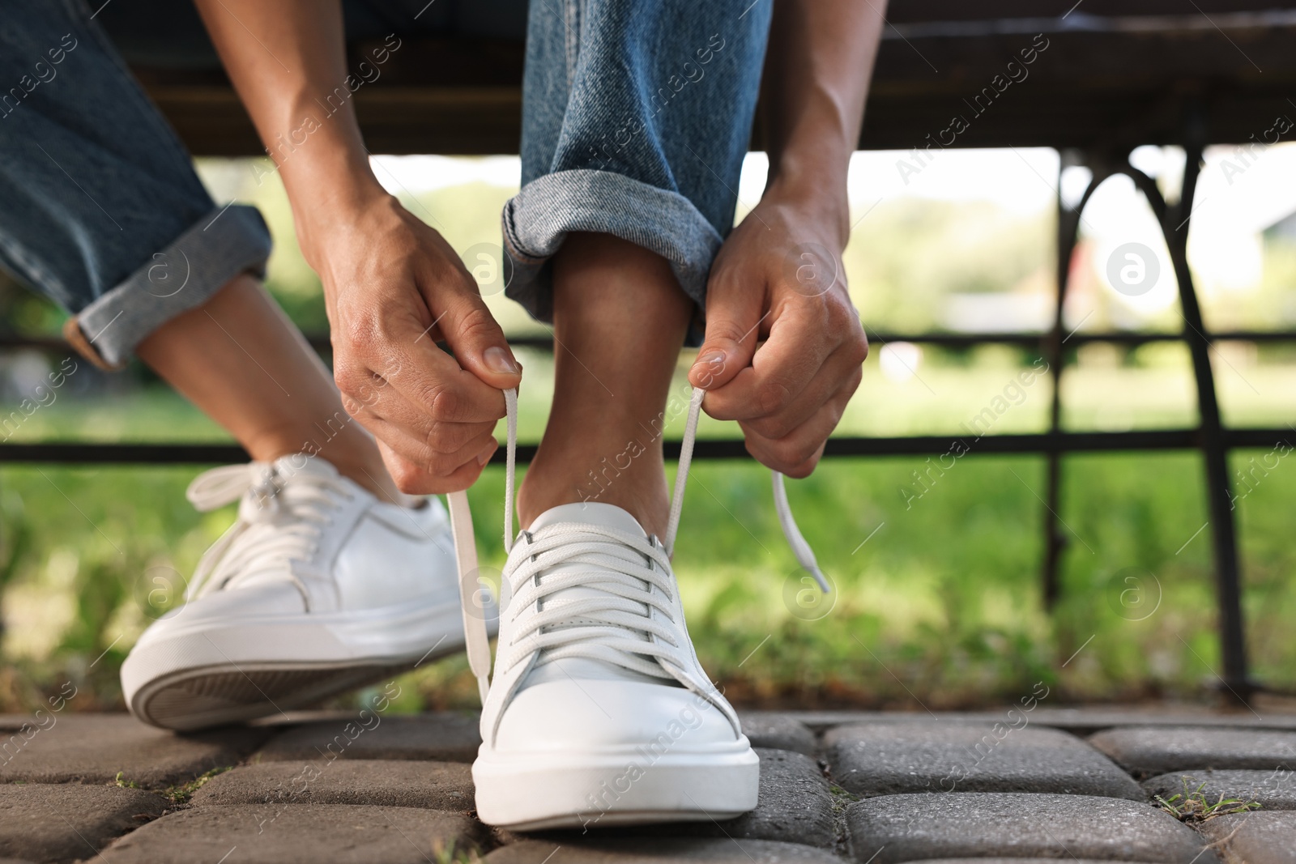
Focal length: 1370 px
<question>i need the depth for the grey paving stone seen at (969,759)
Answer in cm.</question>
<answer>The depth is 58.0 centimetres.</answer>
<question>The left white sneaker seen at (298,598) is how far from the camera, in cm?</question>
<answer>Looks like 62.7 centimetres.</answer>
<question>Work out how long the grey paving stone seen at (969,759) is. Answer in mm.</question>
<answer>Looks like 132 millimetres.</answer>
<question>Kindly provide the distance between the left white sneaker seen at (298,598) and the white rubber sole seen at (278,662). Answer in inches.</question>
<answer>About 1.2 inches, straight-line.</answer>
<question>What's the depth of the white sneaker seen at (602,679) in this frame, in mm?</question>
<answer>I'd estimate 487 millimetres.</answer>
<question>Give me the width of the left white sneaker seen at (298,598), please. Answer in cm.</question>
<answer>Looks like 11.6 centimetres.</answer>
